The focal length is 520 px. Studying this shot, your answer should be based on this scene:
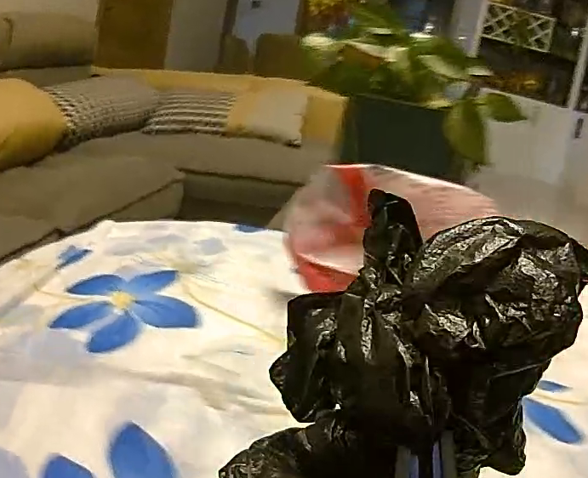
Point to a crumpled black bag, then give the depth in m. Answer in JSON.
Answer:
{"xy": [432, 332], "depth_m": 0.112}

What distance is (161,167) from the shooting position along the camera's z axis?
1540 mm

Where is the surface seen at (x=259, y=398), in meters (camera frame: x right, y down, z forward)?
(-0.019, 0.076, 0.244)

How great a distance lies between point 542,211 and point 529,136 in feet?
4.968

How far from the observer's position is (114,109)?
1904mm

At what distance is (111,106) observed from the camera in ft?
6.218

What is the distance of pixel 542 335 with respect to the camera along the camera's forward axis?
0.352 ft

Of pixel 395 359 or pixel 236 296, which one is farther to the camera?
pixel 236 296

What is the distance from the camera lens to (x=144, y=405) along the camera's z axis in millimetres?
225

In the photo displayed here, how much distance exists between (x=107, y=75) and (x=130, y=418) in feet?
7.956

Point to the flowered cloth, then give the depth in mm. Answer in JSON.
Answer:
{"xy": [7, 418], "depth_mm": 203}

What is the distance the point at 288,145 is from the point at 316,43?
1.405 metres

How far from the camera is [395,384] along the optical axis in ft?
0.358

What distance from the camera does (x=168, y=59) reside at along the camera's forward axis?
3.497m

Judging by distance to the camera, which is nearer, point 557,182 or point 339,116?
point 339,116

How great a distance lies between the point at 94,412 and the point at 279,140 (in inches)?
71.84

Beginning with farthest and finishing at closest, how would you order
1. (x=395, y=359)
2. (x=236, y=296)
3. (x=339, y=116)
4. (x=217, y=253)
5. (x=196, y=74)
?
(x=196, y=74) > (x=339, y=116) > (x=217, y=253) > (x=236, y=296) > (x=395, y=359)

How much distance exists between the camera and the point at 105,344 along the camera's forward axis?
0.263 metres

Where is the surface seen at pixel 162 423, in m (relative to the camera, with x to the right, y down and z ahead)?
(-0.062, 0.078, 0.218)
